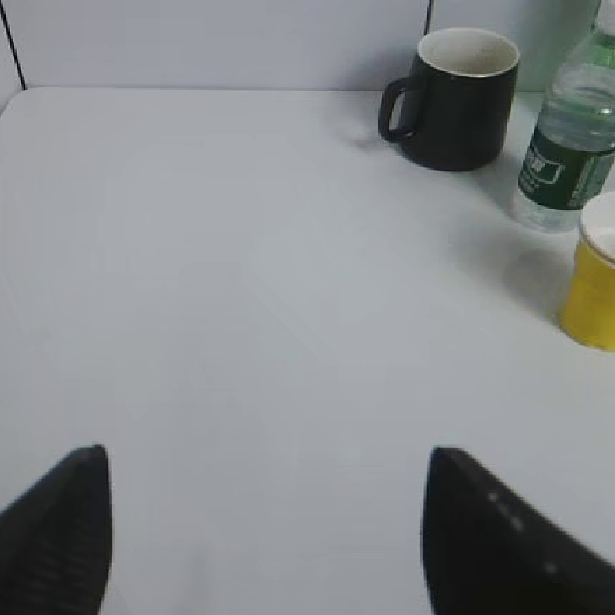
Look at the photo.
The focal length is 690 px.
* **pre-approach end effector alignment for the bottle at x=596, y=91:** Right: 22cm, up: 5cm.
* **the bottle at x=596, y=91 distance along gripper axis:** 38cm.
